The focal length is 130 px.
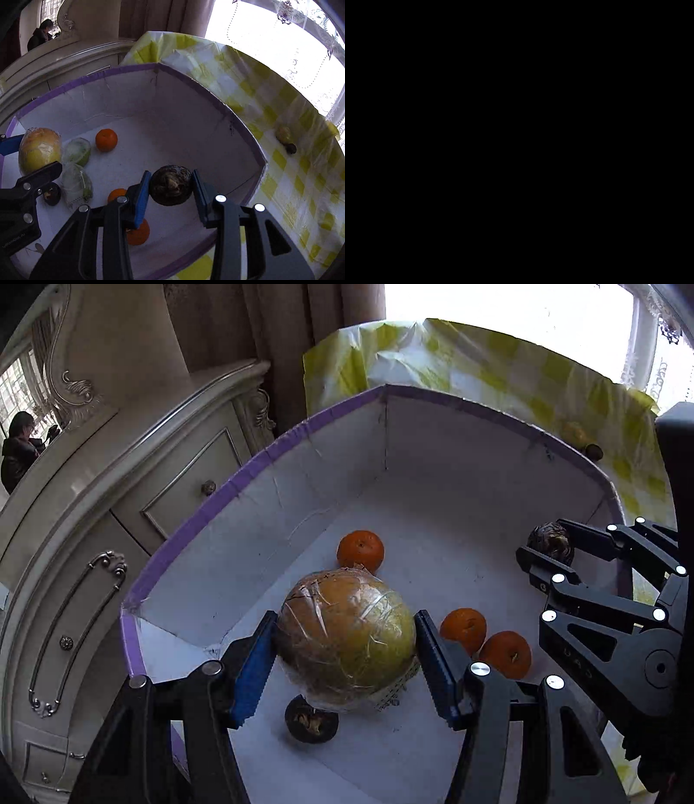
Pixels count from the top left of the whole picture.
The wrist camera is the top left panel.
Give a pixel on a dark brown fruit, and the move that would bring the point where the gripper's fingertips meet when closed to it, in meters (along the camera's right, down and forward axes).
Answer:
(171, 187), offset (-0.002, -0.001, -0.028)

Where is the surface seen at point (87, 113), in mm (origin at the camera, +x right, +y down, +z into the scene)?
(-165, -55, 218)

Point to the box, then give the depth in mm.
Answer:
(172, 103), 242 mm

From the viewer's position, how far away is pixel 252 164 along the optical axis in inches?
5.16

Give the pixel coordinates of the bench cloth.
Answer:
(290, 172)

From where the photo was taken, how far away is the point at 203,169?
0.735 feet

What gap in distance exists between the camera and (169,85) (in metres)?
0.229

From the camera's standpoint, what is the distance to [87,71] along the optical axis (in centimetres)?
34.4

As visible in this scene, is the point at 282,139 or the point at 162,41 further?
the point at 282,139

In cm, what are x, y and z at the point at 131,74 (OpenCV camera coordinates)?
(-7.3, -12.1, 21.0)

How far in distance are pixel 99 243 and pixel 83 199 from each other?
0.067 metres

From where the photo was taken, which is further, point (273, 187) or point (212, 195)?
point (273, 187)

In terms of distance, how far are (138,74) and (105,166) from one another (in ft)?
0.572

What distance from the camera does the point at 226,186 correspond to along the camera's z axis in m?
0.183

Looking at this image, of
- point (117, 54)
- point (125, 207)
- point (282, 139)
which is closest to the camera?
point (125, 207)

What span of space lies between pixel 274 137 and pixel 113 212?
1.494ft

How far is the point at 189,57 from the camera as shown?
0.900 ft

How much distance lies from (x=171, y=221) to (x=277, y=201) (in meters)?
0.241

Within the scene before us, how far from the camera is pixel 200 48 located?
28.2 cm

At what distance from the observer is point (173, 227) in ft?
0.537
